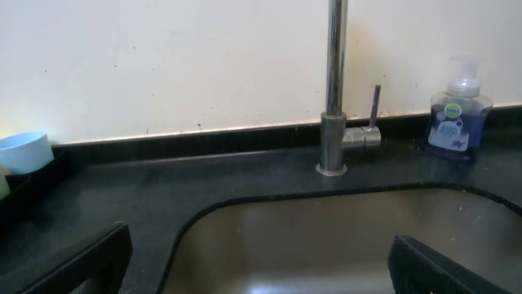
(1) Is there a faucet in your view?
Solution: Yes, there is.
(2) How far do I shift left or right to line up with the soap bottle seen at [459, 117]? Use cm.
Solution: Right: 29.4 centimeters
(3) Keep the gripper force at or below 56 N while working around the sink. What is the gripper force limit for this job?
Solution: 56 N
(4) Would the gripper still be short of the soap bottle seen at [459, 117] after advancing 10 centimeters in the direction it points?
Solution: Yes
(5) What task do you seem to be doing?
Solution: It isn't clear, but I seem to be working at a sink, with nothing visibly held in my gripper.
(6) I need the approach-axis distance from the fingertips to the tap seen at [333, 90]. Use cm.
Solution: 29.3 centimeters
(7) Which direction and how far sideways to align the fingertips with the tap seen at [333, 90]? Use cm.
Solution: Right: 9.6 centimeters
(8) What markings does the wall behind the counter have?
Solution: Small dark specks
